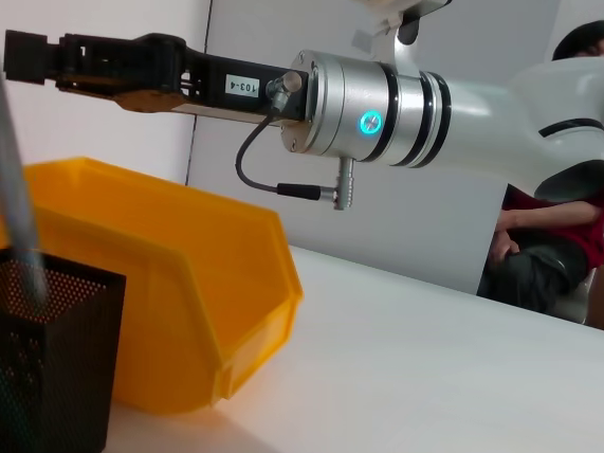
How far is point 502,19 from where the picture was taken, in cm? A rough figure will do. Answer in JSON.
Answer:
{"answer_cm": 71}
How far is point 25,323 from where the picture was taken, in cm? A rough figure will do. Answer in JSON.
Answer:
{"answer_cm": 28}
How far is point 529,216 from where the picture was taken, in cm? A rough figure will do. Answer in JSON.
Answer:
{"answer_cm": 197}
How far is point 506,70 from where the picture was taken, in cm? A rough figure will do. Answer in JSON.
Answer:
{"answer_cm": 72}
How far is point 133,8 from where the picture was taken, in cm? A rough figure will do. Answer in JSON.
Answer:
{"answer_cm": 63}
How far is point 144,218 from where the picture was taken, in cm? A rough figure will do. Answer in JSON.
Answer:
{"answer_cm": 52}
